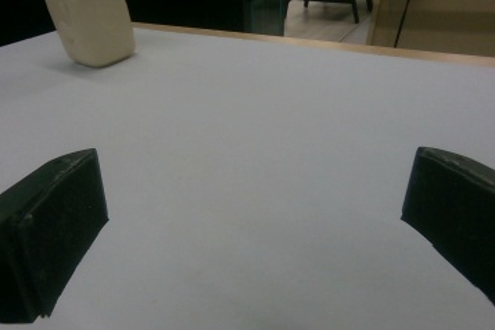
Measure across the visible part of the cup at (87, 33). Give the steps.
Physical size ≈ 9.7 cm
Opposite edges: (58, 33), (133, 33)
Size in the image = 133 − 58 = 75 px
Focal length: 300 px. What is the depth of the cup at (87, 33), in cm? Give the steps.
Distance = focal length × physical size / size in the image = 300 × 9.7 / 75 = 38.8 cm
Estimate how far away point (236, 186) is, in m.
0.21
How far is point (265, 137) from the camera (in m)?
0.25
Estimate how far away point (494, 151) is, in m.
0.21
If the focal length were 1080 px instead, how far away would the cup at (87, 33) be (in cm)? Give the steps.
Distance = focal length × physical size / size in the image = 1080 × 9.7 / 75 = 139.7 cm
